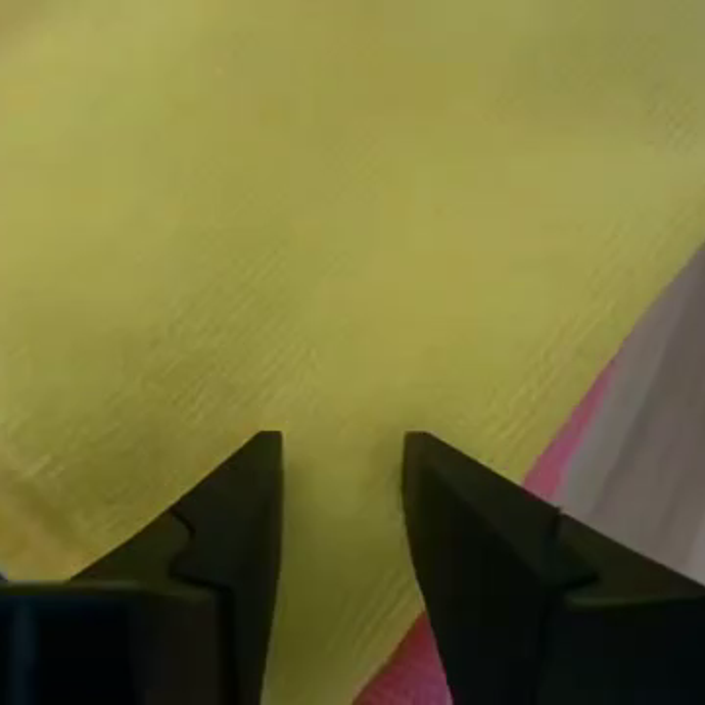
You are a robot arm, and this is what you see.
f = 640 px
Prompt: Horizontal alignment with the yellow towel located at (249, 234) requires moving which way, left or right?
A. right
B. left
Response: B. left

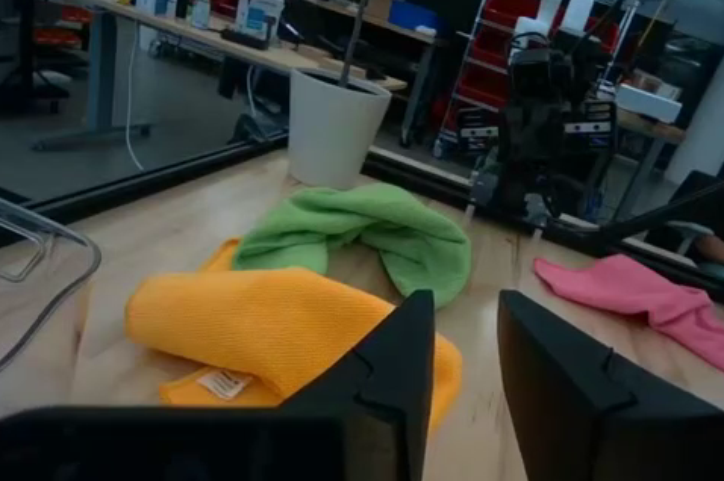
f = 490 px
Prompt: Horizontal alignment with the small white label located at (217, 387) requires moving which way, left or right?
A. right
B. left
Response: B. left

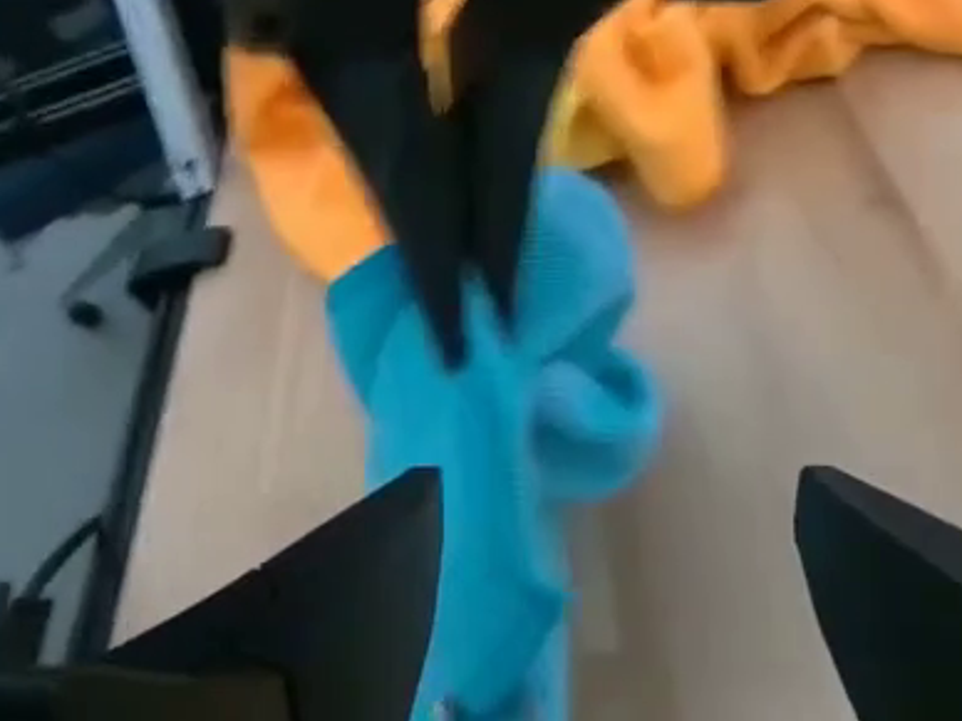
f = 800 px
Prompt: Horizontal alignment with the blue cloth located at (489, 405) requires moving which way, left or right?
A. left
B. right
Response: A. left

